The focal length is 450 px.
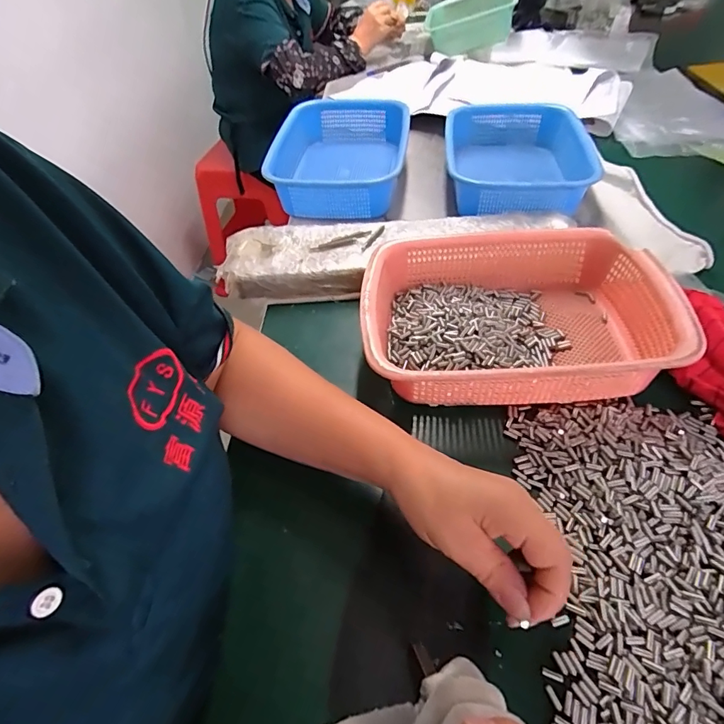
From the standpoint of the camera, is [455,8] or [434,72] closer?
[434,72]

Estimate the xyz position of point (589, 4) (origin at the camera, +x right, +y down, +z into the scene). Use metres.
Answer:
(0.645, -1.014, 1.277)

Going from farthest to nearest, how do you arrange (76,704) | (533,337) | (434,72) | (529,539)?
(434,72) > (533,337) > (529,539) > (76,704)

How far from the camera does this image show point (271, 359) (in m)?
0.38

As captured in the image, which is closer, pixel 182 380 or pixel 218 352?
pixel 182 380

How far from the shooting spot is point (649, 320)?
45.0 centimetres

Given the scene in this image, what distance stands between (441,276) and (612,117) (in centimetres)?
53.8

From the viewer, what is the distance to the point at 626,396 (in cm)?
43.2

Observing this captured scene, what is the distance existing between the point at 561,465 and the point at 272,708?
0.28 m

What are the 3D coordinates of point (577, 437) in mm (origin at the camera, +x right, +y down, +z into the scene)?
(191, 67, 399)

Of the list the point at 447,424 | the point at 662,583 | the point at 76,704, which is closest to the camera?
the point at 76,704

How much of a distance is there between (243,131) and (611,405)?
1205 millimetres

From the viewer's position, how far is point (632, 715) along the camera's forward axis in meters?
0.28

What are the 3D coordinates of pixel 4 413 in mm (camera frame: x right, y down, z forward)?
(-127, 18, 160)

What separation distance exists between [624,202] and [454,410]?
1.601 ft

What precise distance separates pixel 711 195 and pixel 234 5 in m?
1.03

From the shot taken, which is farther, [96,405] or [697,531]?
[697,531]

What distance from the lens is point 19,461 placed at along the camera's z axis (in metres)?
0.16

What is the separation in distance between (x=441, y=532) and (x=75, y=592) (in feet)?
0.63

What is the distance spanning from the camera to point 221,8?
1.02 metres

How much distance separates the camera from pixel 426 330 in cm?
47.3

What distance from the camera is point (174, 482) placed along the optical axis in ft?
0.81

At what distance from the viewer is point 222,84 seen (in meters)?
1.18
